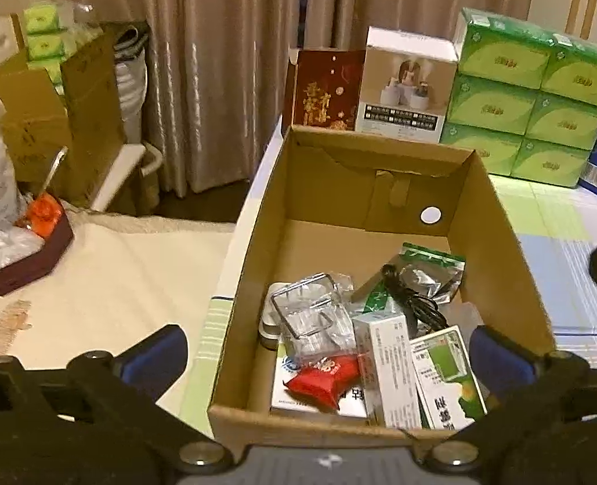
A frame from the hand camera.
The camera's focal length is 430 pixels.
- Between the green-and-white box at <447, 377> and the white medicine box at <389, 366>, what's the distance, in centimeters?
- 6.0 centimeters or so.
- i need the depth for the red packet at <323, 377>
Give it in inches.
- Somewhere near 12.2 inches.
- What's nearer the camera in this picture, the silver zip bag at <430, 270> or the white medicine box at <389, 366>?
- Closer: the white medicine box
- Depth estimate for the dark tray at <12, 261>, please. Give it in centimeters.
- It's 75.0 centimeters away.
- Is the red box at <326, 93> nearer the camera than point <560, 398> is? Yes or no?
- no
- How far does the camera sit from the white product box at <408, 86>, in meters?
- It's roughly 0.582 meters from the lens.
